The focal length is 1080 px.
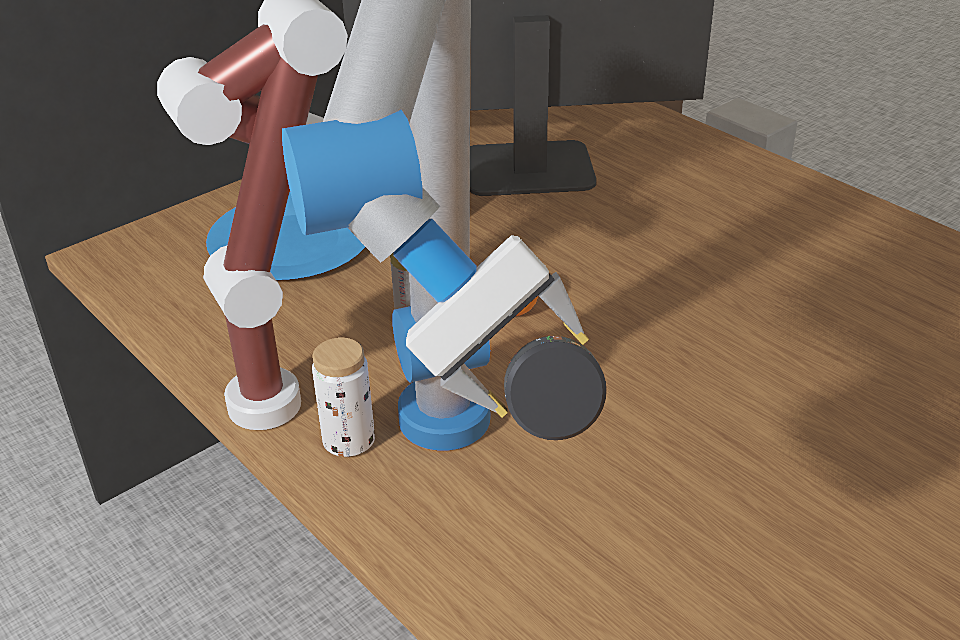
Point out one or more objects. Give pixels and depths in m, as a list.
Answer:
- jar [343, 396]: 1.259 m
- monitor [571, 70]: 1.781 m

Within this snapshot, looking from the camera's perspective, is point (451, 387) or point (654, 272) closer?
point (451, 387)

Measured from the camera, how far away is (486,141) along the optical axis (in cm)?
197.8

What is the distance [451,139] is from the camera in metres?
1.07

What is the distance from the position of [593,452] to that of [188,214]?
2.784 ft

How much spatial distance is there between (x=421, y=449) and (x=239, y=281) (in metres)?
0.30

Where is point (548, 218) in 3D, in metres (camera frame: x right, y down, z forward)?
(0.112, -0.165, 1.760)

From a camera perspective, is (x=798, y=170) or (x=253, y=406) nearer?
(x=253, y=406)

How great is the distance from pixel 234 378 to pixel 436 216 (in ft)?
1.38

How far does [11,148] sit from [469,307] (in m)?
1.14

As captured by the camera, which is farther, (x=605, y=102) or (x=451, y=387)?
(x=605, y=102)

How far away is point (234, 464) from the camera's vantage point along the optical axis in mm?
2244

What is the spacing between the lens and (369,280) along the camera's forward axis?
5.339 ft

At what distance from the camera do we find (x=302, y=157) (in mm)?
833

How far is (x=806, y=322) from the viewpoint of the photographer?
152.4 cm

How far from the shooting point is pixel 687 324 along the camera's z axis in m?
1.53

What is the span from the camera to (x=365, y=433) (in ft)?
4.30

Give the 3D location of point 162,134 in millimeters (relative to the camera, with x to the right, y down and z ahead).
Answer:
(-552, -323, 1878)
